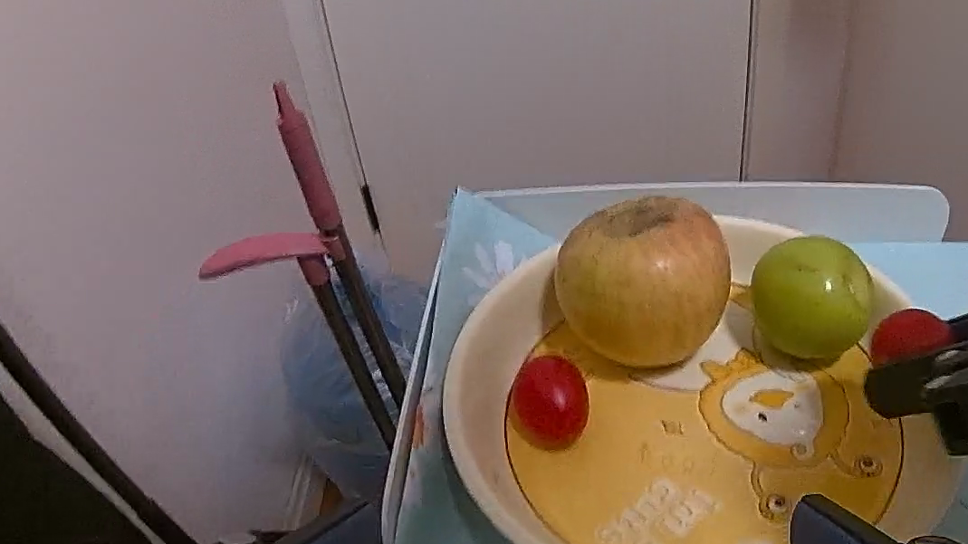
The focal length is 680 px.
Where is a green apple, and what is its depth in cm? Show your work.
Pixel: (811, 296)
Edge pixels: (809, 236), (816, 366)
Span in the image = √((816 - 809)² + (366 - 236)²) = 130 px
True span ≈ 5.4 cm
Distance from the camera = focal length · true span / span in the image = 680 · 5.4 / 130 = 28.2 cm
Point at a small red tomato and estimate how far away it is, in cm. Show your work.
Pixel: (551, 402)
Edge pixels: (548, 355), (548, 450)
Span in the image = 450 - 355 = 95 px
True span ≈ 3.6 cm
Distance from the camera = focal length · true span / span in the image = 680 · 3.6 / 95 = 25.8 cm
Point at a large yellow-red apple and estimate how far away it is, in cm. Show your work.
Pixel: (644, 282)
Edge pixels: (560, 310), (730, 259)
Span in the image = √((730 - 560)² + (310 - 259)²) = 177 px
True span ≈ 7.0 cm
Distance from the camera = focal length · true span / span in the image = 680 · 7.0 / 177 = 26.9 cm
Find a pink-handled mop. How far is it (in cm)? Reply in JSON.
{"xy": [304, 160], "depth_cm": 41.4}
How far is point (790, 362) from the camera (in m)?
0.289
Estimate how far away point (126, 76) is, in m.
0.616
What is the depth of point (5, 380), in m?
0.445
